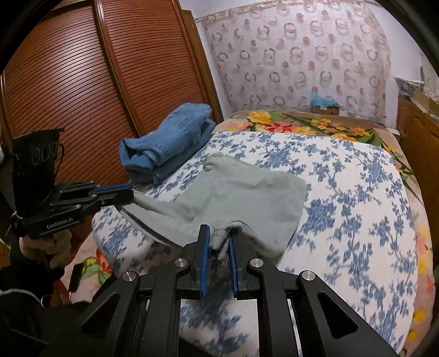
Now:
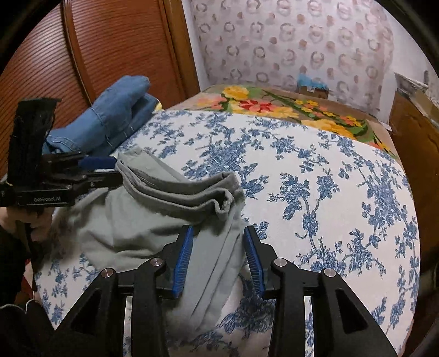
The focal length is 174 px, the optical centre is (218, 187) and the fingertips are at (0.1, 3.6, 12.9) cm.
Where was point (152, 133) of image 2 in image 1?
[219, 146]
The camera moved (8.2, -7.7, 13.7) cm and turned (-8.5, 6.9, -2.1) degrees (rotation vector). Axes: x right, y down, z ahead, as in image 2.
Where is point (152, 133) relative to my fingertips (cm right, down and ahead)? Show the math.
Same point in image 1: (219, 146)
Lens distortion: too large to triangulate
Depth by eye ~ 30.7 cm
Right of the camera ~ -12.8 cm
Down from the camera ~ -10.5 cm
From the fingertips = (right, down, depth) - fingertips = (-12.8, -10.5, 30.7) - (0.1, 3.6, 12.9) = (-12.9, -14.1, 17.8) cm
Would the fingertips close on that exact spot? no
